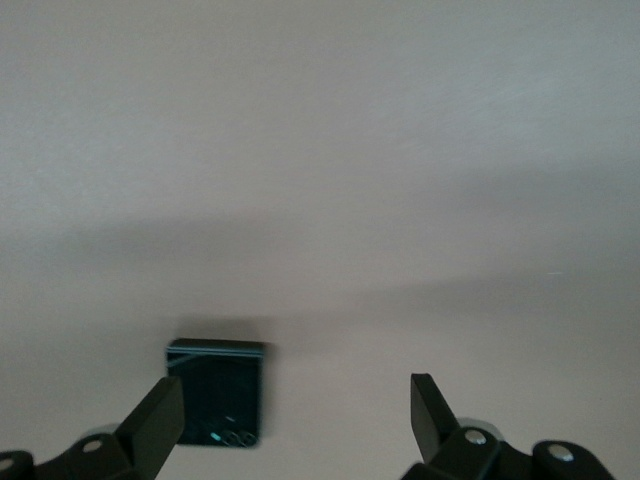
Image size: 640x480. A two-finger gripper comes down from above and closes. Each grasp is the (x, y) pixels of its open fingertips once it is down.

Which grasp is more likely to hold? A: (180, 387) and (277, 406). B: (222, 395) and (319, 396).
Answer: A

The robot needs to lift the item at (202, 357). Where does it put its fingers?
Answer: [[180, 389], [277, 394]]

